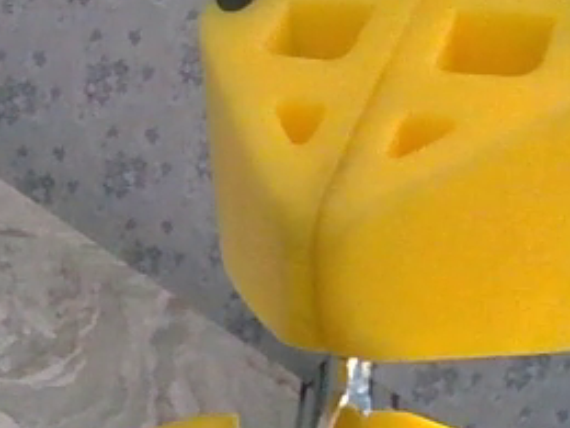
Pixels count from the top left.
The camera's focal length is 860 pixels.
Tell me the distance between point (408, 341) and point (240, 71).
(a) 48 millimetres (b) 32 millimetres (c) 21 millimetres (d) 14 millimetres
(b) 32 millimetres
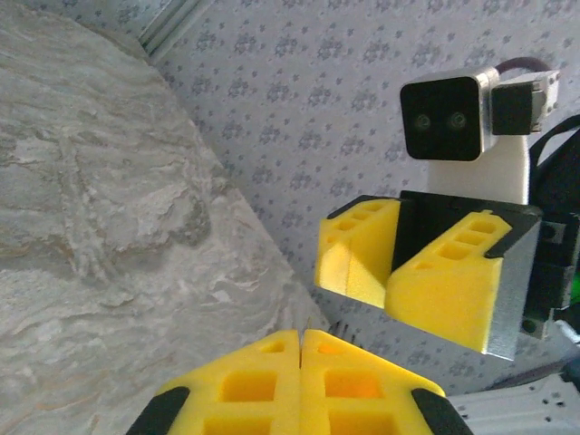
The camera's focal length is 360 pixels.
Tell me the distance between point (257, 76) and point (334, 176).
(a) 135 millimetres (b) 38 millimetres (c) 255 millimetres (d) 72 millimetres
(c) 255 millimetres
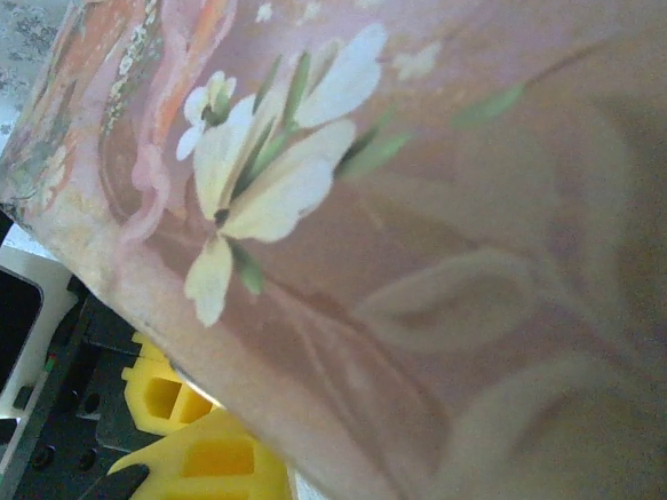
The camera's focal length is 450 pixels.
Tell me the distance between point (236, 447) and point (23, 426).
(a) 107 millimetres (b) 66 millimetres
(a) 107 millimetres
